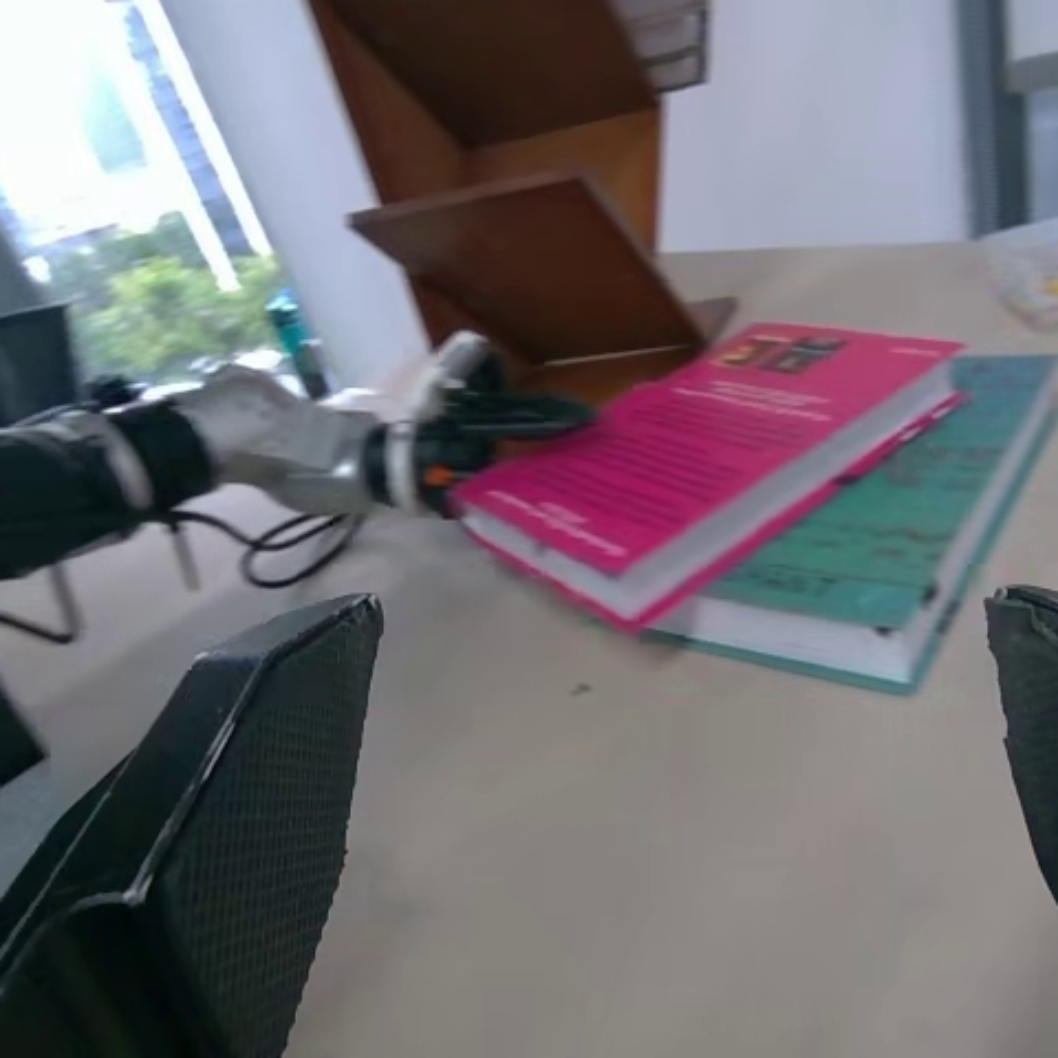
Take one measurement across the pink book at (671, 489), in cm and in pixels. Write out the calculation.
Actual span ≈ 24.2 cm
Edge pixels: (526, 570), (941, 342)
Span in pixels = √((941 − 526)² + (570 − 342)²) = 474 px
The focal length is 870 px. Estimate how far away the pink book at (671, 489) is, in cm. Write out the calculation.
Distance from the camera = focal length × actual span / span in pixels = 870 × 24.2 / 474 = 44.4 cm
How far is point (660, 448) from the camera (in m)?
0.430
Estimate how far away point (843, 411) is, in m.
0.414
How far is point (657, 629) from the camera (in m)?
0.405
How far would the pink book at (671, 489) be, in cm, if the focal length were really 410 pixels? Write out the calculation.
Distance from the camera = focal length × actual span / span in pixels = 410 × 24.2 / 474 = 20.9 cm
